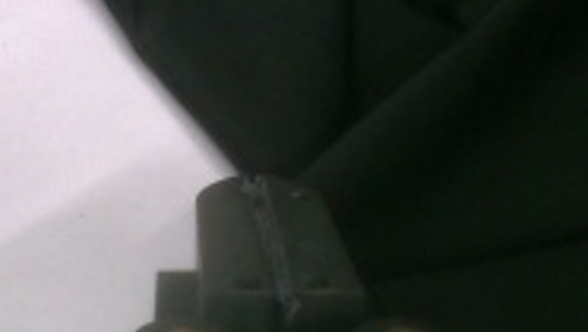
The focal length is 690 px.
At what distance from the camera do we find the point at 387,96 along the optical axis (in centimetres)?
16.8

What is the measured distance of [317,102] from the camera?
0.499ft

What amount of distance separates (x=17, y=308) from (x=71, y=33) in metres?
0.06

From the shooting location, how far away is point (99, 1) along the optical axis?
151 mm

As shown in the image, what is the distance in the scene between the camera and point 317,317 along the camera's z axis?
0.255ft

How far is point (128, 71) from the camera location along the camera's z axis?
144 mm

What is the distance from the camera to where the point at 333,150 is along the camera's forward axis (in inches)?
5.63

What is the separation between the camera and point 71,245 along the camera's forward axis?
0.395 ft

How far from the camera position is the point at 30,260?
0.382 ft

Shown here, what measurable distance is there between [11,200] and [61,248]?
13 millimetres

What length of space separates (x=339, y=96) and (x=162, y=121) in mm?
41

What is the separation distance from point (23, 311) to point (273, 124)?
0.201 ft

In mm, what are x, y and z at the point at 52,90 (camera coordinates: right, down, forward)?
(-50, -16, 136)

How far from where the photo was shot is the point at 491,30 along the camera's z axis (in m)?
0.19

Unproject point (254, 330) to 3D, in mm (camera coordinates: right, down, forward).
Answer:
(-5, 19, 79)

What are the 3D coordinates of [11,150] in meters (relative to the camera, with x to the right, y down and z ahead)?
(-0.054, -0.003, 0.126)

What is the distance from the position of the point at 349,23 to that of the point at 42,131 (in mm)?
80
